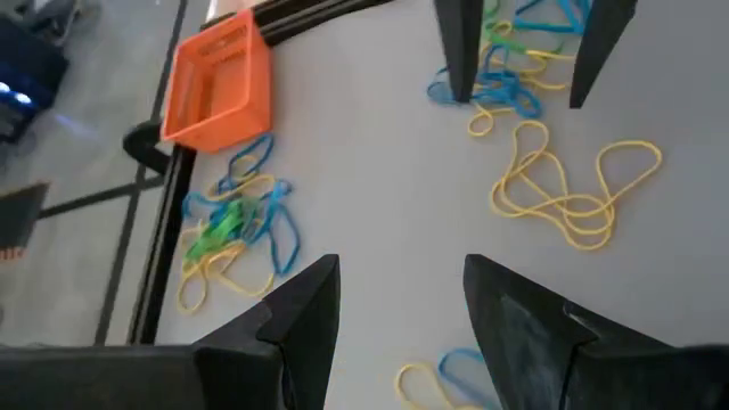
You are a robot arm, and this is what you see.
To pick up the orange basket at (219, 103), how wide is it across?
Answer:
0.12 meters.
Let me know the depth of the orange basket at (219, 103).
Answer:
0.46 meters.
